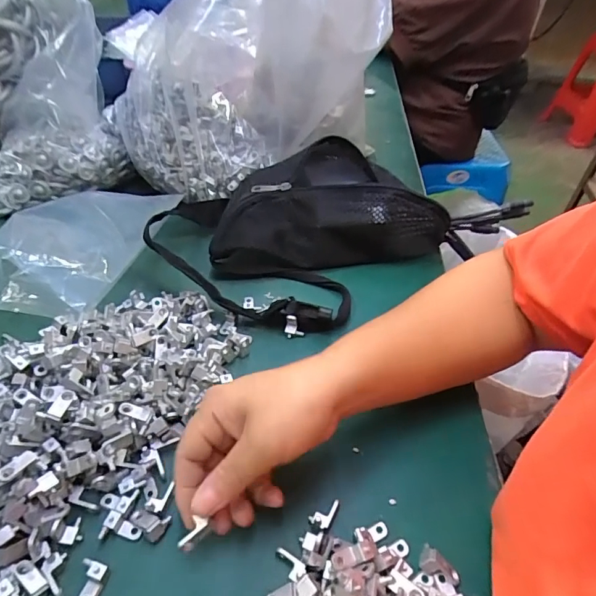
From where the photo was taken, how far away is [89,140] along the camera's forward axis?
0.519 meters

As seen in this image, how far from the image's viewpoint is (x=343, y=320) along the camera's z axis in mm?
410

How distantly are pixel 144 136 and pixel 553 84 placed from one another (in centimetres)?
208.2

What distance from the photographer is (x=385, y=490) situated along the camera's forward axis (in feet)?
1.008

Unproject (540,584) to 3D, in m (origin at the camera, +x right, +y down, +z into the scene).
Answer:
(0.109, 0.129, 0.196)

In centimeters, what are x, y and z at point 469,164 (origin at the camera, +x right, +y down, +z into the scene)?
(42.8, -33.3, 108.6)

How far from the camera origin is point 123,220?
484 millimetres

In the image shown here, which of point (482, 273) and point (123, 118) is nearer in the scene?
point (482, 273)

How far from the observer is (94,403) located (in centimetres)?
30.8

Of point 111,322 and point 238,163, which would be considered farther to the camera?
point 238,163

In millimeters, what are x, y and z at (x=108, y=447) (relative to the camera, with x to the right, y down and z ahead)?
(-125, 99, 288)

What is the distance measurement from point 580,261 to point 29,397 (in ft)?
1.235

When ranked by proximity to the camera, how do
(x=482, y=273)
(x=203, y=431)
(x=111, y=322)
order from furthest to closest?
(x=111, y=322), (x=482, y=273), (x=203, y=431)

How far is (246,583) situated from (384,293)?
28.2 cm

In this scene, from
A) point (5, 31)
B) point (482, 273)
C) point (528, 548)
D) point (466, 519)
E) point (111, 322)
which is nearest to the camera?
point (528, 548)

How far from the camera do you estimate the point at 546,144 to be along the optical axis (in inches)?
70.94

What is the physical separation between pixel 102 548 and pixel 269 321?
213 millimetres

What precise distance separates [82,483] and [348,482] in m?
0.182

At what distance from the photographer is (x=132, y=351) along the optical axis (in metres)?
0.348

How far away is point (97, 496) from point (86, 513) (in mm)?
11

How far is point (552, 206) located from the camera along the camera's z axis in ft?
5.295

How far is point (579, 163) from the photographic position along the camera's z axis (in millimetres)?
1659

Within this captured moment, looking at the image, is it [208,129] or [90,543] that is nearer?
[90,543]
